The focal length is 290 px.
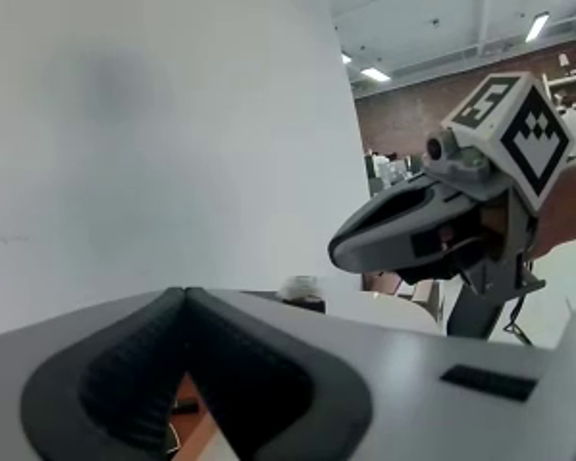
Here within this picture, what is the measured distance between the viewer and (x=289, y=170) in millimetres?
1124

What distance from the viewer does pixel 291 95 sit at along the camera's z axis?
3.777ft

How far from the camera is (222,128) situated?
80.8cm

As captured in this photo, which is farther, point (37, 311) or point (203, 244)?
point (203, 244)

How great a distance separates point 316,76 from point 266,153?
0.65 m

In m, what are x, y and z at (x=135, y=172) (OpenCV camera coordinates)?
(-0.333, -0.120, 0.579)

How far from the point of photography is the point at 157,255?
0.65m

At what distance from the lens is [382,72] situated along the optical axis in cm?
410.3

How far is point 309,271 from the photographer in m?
1.26

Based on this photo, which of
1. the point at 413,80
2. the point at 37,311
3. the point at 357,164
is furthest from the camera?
the point at 413,80

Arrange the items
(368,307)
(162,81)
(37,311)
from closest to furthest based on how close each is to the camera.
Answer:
(37,311)
(162,81)
(368,307)

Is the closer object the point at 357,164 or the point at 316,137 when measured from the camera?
the point at 316,137

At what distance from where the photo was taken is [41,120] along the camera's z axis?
0.38m

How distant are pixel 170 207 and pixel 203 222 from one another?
11.6cm

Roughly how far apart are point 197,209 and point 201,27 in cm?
56.0

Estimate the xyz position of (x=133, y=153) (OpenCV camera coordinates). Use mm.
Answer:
(-337, -164, 569)

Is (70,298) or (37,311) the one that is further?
(70,298)

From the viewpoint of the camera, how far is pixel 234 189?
0.86m

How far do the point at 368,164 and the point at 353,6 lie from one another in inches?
69.54

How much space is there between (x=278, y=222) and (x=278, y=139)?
0.991ft

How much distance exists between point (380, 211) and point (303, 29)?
139.8cm

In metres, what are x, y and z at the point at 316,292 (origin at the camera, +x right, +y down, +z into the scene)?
(0.054, 0.113, 0.573)

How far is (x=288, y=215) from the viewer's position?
111.9cm
